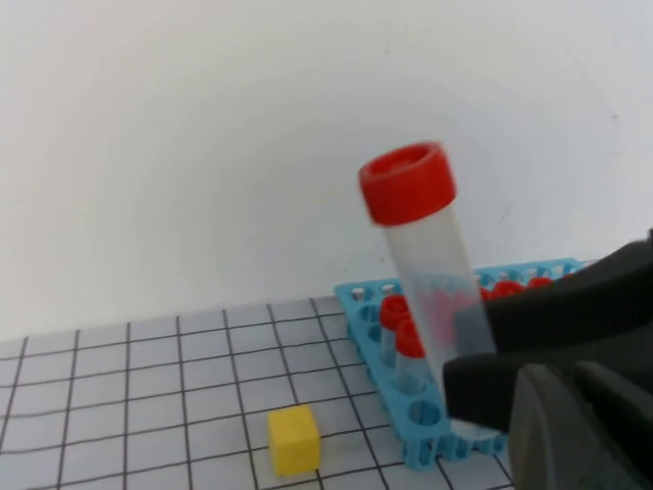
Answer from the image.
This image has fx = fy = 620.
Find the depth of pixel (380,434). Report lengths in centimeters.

54.2 centimeters

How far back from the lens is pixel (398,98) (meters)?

0.608 meters

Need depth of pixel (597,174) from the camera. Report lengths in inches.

28.0 inches

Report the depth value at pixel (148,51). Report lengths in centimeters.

53.2 centimeters

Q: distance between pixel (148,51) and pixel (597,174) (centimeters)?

50.0 centimeters

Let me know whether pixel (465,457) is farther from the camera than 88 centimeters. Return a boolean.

false

